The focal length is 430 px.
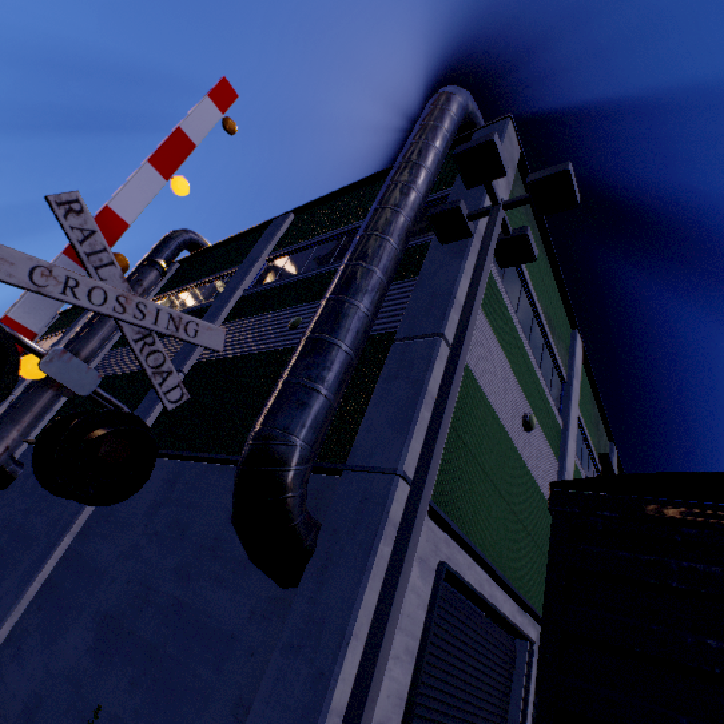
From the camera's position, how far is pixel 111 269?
3644 mm

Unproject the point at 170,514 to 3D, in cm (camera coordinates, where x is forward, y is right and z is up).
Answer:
(806, -366, -292)

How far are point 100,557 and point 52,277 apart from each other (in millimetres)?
7400

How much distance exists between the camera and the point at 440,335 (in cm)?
704

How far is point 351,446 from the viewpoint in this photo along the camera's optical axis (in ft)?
22.0

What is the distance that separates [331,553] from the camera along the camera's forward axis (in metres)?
5.37

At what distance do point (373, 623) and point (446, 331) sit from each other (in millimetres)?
4518

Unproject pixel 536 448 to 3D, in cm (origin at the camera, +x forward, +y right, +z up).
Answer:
(1124, 458, -227)

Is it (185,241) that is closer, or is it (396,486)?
(396,486)

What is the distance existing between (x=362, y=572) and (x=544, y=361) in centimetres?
1007

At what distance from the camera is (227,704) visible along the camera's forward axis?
501 cm

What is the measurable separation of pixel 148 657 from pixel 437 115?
11942 mm

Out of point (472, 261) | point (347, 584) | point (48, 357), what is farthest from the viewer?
point (472, 261)

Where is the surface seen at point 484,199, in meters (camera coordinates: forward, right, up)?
(9.10, 2.57, 3.41)

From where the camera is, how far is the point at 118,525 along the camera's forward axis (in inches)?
346

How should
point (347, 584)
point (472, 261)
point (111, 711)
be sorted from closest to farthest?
point (347, 584)
point (111, 711)
point (472, 261)

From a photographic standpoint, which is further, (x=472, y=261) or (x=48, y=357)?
(x=472, y=261)

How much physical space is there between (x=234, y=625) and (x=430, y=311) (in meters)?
5.63

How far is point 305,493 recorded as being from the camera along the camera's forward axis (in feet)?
18.2

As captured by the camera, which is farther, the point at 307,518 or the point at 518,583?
the point at 518,583

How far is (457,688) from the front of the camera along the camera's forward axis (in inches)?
287

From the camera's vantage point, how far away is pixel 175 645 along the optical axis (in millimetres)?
5985

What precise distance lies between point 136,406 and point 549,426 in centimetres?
1200
